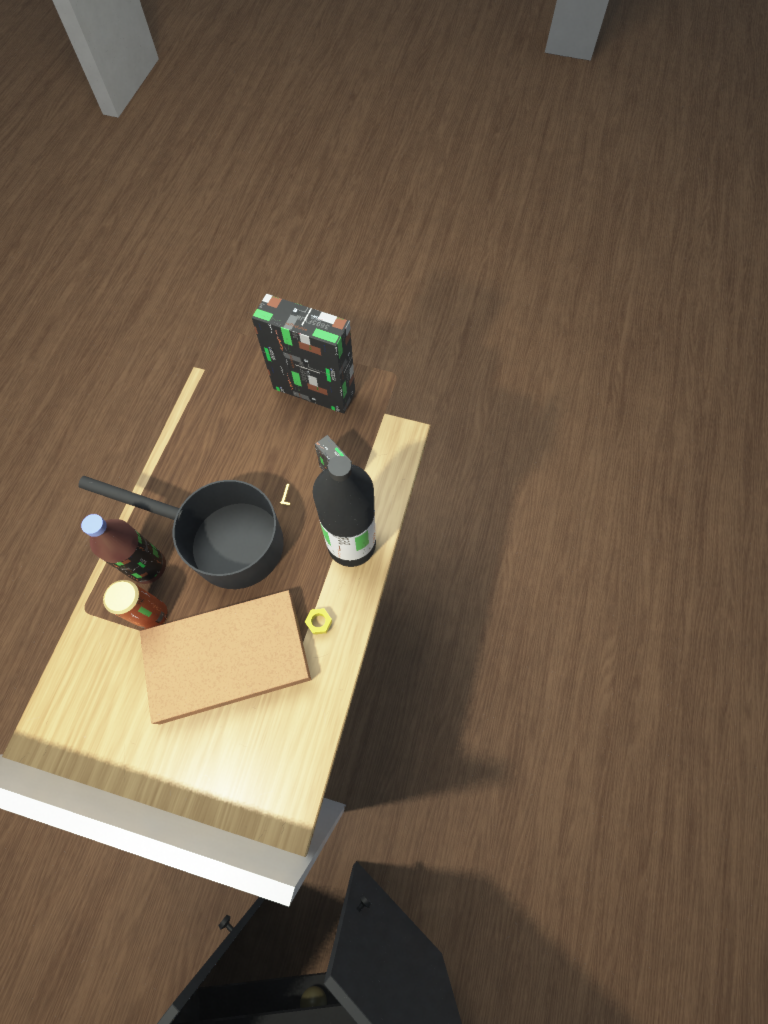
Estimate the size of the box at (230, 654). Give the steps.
Physical size: about 25.0 cm
Edge pixels: (146, 678), (300, 636)
Apparent size = sqrt((300 - 146)^2 + (678 - 636)^2) = 160 px
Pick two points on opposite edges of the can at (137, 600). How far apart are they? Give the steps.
Physical size: about 5.3 cm
Edge pixels: (127, 620), (143, 589)
Apparent size = sqrt((143 - 127)^2 + (620 - 589)^2) = 35 px
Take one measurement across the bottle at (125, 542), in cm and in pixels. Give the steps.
Physical size: about 6.3 cm
Edge pixels: (111, 564), (134, 529)
Apparent size = sqrt((134 - 111)^2 + (564 - 529)^2) = 42 px
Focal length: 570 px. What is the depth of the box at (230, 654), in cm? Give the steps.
Depth = focal length * physical size / apparent size = 570 * 25.0 / 160 = 89.1 cm
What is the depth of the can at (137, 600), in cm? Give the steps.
Depth = focal length * physical size / apparent size = 570 * 5.3 / 35 = 86.3 cm
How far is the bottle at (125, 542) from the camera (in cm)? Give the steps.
Depth = focal length * physical size / apparent size = 570 * 6.3 / 42 = 85.5 cm
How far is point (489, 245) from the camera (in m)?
2.420
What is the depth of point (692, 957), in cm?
148.7
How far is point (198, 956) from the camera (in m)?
1.485
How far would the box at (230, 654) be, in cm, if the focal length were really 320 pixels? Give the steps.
Depth = focal length * physical size / apparent size = 320 * 25.0 / 160 = 50.0 cm
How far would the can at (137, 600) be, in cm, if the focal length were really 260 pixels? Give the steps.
Depth = focal length * physical size / apparent size = 260 * 5.3 / 35 = 39.4 cm
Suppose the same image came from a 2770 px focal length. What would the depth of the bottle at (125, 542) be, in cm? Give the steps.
Depth = focal length * physical size / apparent size = 2770 * 6.3 / 42 = 415.5 cm
